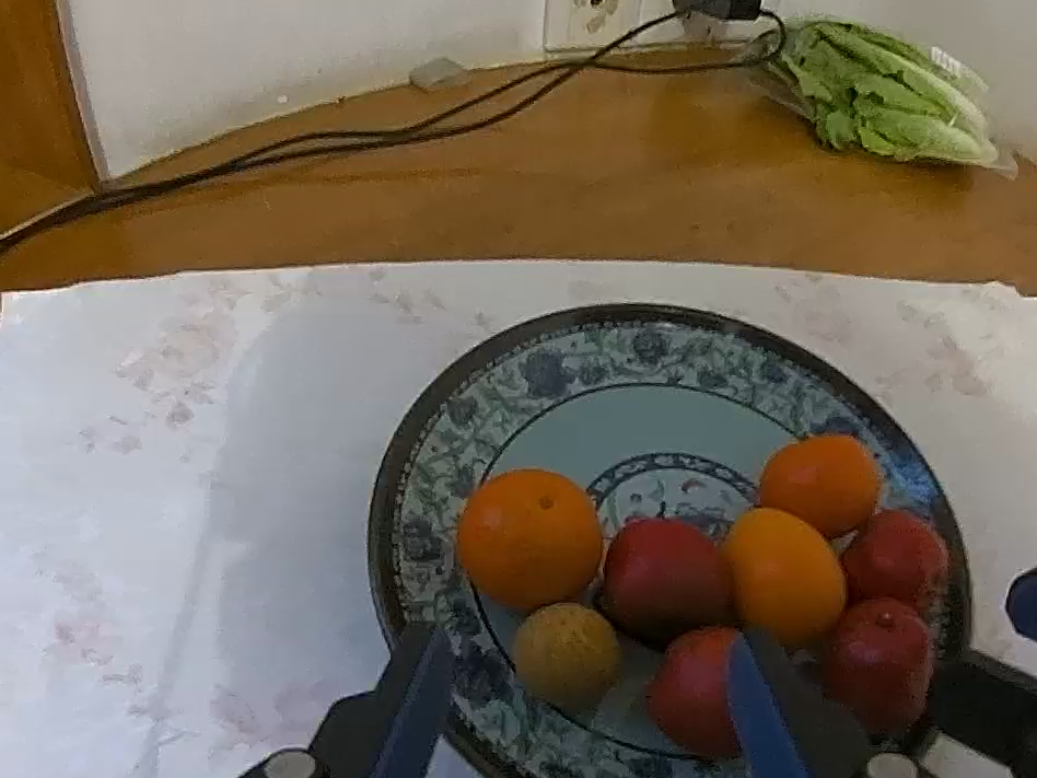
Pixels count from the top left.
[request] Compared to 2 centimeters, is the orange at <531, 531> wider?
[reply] yes
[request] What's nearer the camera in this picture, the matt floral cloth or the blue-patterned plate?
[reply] the matt floral cloth
